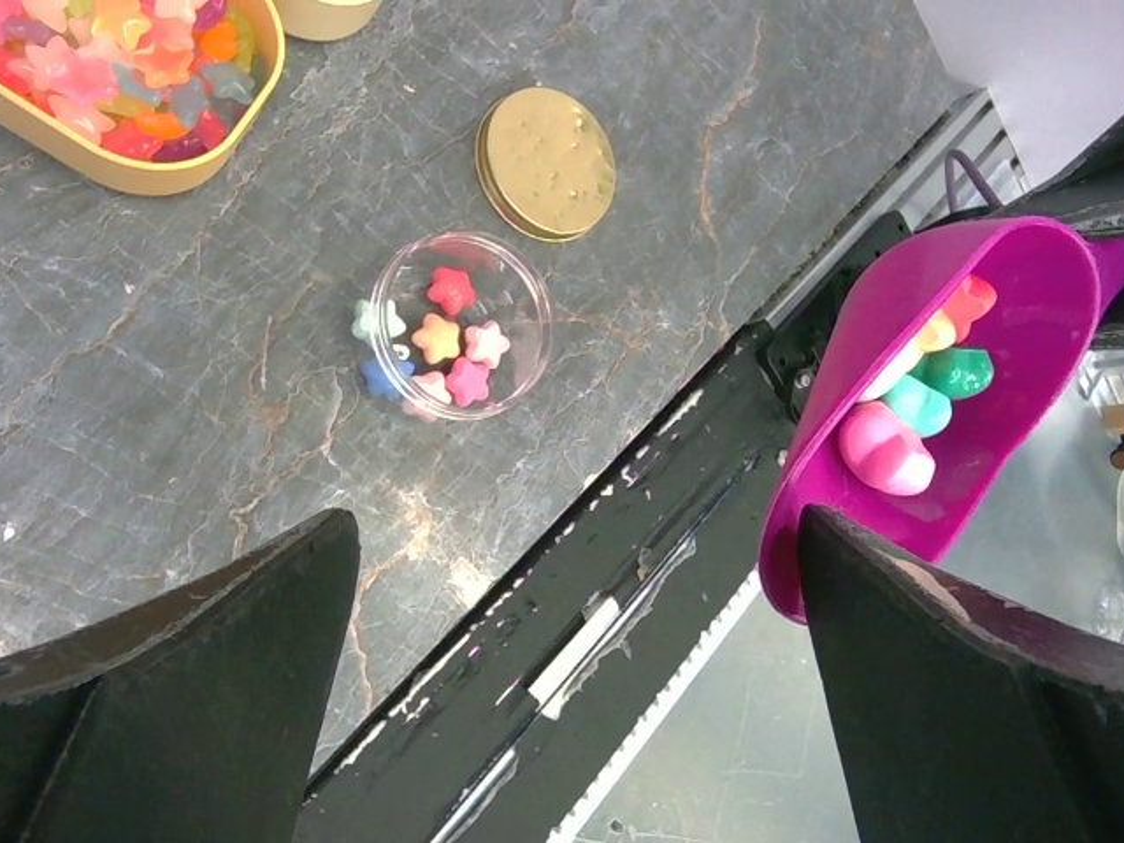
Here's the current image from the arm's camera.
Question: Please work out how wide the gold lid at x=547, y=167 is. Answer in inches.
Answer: The gold lid at x=547, y=167 is approximately 3.2in in width.

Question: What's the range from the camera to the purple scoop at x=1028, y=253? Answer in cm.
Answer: The depth of the purple scoop at x=1028, y=253 is 17.9cm.

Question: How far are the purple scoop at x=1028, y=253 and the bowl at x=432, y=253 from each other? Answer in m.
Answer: Taking depth into account, the purple scoop at x=1028, y=253 and the bowl at x=432, y=253 are 0.278m apart.

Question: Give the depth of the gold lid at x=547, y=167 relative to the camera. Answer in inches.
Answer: The camera is separated from the gold lid at x=547, y=167 by 16.3in.

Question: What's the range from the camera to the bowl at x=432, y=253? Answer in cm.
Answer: The camera is separated from the bowl at x=432, y=253 by 38.4cm.

